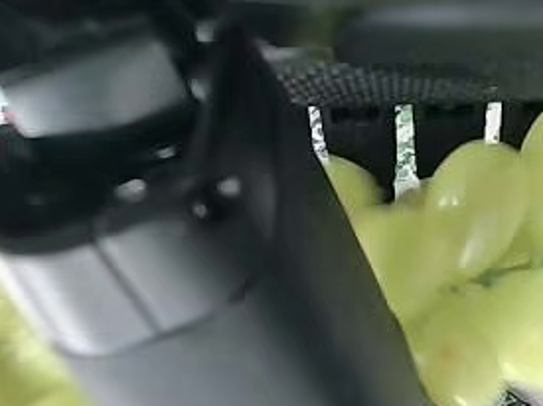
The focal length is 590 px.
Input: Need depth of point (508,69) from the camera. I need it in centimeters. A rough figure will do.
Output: 7
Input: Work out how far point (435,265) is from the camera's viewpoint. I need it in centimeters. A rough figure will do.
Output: 10
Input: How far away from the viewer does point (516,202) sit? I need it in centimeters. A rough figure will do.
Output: 10
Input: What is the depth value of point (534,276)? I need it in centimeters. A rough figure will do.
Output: 10
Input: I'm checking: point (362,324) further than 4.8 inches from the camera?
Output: no
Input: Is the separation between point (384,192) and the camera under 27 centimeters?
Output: yes
